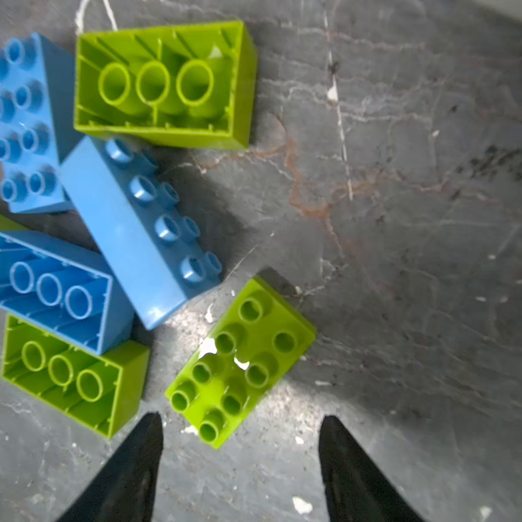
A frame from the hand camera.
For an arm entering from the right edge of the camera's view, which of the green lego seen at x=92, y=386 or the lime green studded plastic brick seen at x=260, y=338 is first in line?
the lime green studded plastic brick
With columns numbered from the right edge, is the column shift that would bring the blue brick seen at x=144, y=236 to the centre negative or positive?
negative
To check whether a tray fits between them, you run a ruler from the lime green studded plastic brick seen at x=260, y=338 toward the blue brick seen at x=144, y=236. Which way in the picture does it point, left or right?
left
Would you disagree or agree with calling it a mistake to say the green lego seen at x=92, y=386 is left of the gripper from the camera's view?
disagree
